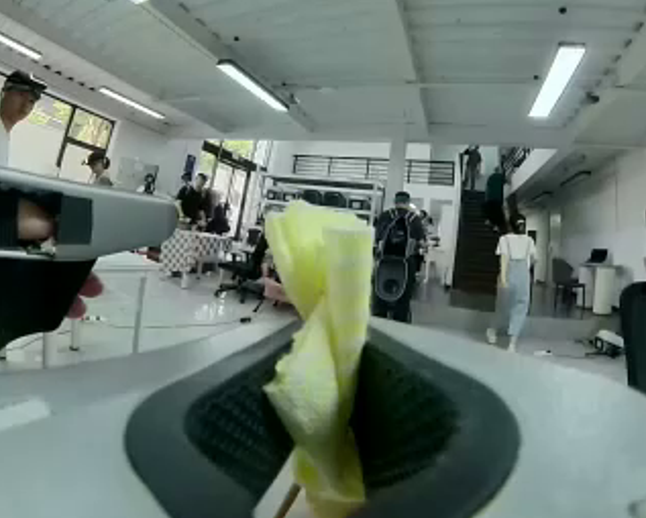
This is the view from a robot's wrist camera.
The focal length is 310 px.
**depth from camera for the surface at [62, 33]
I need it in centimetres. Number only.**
235.8

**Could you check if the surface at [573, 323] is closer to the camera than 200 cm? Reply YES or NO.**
NO

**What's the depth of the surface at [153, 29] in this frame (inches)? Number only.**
90.6

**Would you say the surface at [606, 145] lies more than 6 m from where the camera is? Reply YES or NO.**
NO

